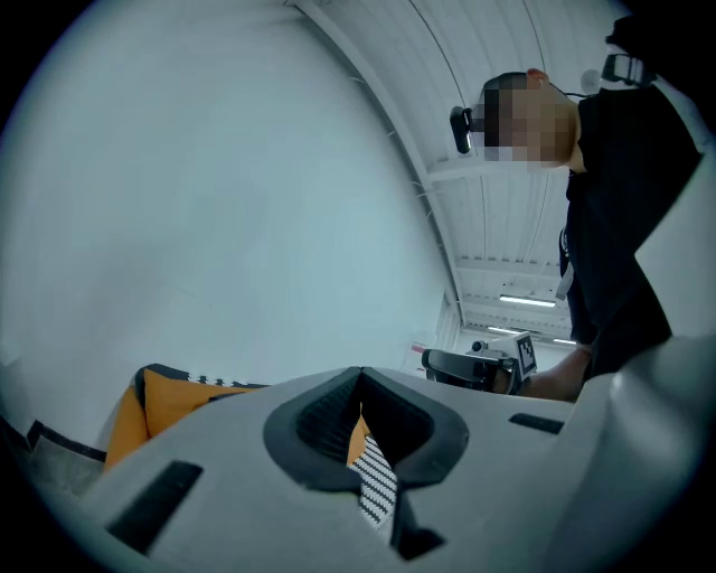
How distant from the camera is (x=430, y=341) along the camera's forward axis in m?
1.818

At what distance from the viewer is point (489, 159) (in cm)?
110.7

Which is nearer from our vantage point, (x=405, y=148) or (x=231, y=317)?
(x=231, y=317)

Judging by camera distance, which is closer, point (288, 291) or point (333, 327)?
point (288, 291)

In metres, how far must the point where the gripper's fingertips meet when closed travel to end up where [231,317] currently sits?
0.689

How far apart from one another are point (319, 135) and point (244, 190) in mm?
585

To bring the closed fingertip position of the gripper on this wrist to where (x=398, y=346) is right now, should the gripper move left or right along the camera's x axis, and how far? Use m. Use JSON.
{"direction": "right", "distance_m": 0.433}

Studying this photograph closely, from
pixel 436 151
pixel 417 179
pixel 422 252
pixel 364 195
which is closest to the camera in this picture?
pixel 364 195

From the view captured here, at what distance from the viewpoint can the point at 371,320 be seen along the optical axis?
130.2 centimetres

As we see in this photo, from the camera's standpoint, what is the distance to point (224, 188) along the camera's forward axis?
1.627ft

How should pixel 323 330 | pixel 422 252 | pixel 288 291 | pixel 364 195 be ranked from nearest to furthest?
1. pixel 288 291
2. pixel 323 330
3. pixel 364 195
4. pixel 422 252

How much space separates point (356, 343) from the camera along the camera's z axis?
117.6 centimetres

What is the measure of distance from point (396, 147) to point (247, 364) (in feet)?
7.041

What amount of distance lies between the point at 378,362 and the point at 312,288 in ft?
3.194

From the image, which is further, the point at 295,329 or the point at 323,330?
the point at 323,330

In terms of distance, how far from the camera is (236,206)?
0.548m

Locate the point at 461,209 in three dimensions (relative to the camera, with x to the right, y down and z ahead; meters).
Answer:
(1.363, -1.016, 1.904)

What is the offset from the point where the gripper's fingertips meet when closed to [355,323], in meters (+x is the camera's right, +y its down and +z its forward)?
(-0.023, 0.202, 1.040)

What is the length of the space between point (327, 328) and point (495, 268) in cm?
299.9

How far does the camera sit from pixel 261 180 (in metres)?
0.604

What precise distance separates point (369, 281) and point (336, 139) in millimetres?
1001

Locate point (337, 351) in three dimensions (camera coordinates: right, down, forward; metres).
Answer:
(-0.128, 0.414, 1.035)

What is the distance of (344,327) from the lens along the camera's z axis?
1.072 meters

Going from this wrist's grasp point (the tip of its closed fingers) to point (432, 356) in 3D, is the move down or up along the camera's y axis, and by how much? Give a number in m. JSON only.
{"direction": "down", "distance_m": 0.030}

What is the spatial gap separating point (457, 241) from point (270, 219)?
2756 millimetres

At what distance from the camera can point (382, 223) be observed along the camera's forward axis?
4.304 ft

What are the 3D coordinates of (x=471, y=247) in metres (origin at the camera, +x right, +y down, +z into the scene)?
(1.902, -0.656, 2.477)
